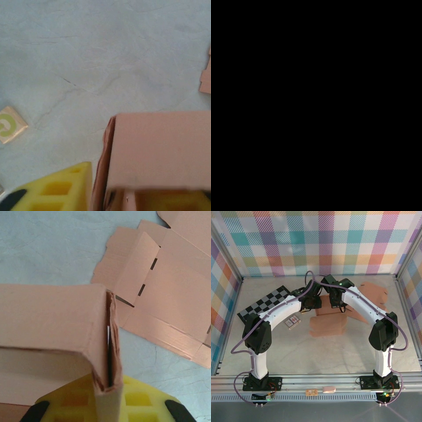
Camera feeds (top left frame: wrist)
the letter tile at column 6, row 124 left-right relation to gripper = left
gripper approach distance the letter tile at column 6, row 124 = 4in
